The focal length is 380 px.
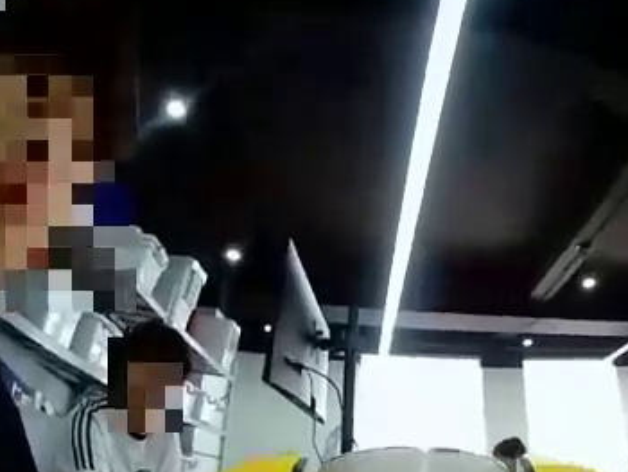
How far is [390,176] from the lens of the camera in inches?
102.70

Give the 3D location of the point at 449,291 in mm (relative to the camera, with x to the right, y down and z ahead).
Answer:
(1367, 555, 3639)

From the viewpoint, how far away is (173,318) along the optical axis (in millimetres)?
2352

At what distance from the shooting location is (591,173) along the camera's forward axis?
2.14 metres

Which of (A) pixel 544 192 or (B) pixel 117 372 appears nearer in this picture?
(B) pixel 117 372

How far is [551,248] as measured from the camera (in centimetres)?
283.9

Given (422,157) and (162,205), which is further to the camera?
(162,205)

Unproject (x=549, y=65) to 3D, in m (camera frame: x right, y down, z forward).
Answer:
(1.242, -1.035, 1.695)

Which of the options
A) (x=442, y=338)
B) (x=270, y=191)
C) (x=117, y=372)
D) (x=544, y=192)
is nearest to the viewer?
(x=117, y=372)

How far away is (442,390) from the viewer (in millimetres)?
4063

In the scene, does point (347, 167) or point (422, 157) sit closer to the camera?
point (422, 157)

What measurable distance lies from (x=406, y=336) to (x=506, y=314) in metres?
1.27

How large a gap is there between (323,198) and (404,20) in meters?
1.49

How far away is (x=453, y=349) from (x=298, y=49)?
3.85 m

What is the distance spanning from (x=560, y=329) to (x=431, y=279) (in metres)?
1.84

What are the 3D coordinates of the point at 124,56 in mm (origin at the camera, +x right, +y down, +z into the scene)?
(-1330, -1211, 2112)

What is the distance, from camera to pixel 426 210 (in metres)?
2.85

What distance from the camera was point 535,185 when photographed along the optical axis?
7.853 feet

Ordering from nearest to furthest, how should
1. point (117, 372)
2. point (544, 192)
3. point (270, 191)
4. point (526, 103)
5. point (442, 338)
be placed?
1. point (117, 372)
2. point (526, 103)
3. point (544, 192)
4. point (270, 191)
5. point (442, 338)

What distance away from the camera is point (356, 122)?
2.33 m

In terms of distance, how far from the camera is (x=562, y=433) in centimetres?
337.6

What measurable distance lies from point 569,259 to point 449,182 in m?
1.45

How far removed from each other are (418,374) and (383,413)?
2.204 ft
